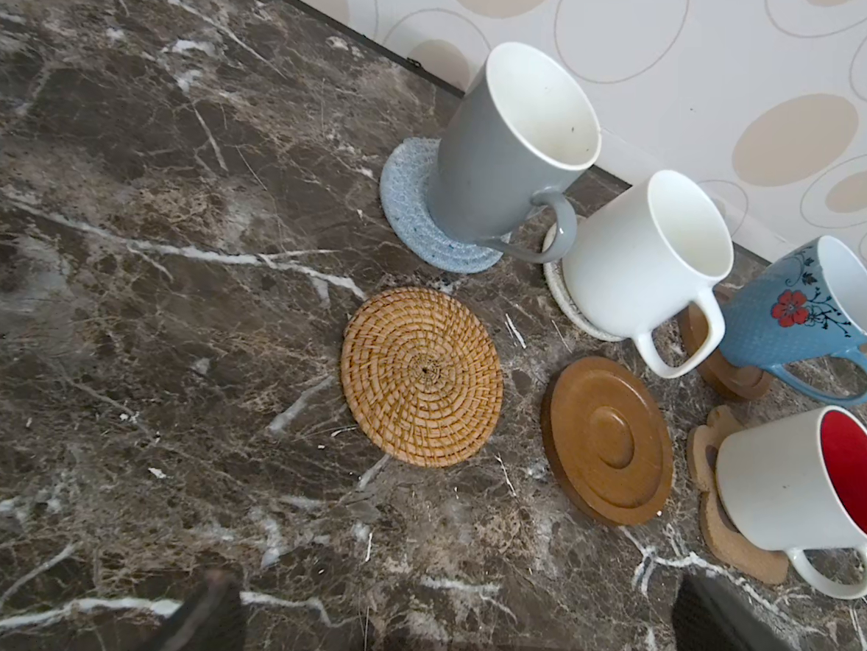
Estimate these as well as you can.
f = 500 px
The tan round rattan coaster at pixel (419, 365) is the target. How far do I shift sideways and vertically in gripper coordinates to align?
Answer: 2.2 cm to the left and 6.6 cm down
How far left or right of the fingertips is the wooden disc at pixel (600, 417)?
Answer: 10.3 cm to the right
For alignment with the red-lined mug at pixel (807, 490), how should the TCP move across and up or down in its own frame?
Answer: 22.8 cm to the right and 14.5 cm down
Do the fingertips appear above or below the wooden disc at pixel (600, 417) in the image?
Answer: Below
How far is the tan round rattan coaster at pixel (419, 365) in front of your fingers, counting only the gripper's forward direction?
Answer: About 19.7 cm
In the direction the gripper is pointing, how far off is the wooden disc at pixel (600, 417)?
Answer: About 22.5 cm
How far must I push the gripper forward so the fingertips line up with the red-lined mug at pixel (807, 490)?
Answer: About 17.9 cm
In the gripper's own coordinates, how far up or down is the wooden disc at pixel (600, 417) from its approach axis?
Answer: 12.3 cm down
